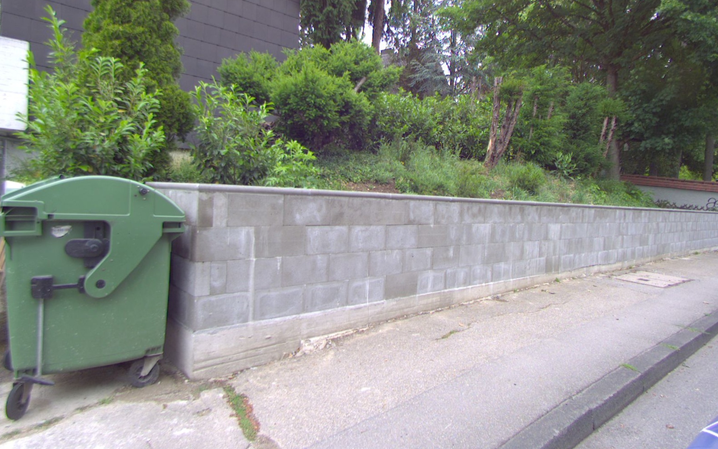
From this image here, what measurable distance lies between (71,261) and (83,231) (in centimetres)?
19

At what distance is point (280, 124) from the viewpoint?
7.04 meters

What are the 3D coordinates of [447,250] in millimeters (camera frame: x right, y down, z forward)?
(1036, 287, 5273)

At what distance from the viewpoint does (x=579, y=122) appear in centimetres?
1320

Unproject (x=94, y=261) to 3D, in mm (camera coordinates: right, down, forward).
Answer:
(-1663, 224, 2818)

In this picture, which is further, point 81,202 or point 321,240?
point 321,240

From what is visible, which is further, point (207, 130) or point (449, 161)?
point (449, 161)

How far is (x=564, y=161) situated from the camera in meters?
12.9

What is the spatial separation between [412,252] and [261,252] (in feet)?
5.98

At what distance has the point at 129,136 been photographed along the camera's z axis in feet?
15.0

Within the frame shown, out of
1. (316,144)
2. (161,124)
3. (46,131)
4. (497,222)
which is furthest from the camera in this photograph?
(316,144)

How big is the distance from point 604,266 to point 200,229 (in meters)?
7.64

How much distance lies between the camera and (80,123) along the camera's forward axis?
172 inches

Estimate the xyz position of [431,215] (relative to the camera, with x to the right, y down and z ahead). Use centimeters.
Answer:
(80, -10, 500)

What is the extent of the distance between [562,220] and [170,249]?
6057mm

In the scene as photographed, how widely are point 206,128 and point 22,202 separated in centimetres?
238

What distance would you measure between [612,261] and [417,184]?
14.7ft

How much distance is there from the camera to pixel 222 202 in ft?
11.2

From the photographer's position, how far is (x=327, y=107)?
20.2ft

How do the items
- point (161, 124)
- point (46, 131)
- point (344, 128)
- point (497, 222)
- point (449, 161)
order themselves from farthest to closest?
point (449, 161), point (344, 128), point (497, 222), point (161, 124), point (46, 131)

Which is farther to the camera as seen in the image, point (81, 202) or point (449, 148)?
point (449, 148)

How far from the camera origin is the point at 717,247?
46.6 ft

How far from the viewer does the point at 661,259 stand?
33.9 feet
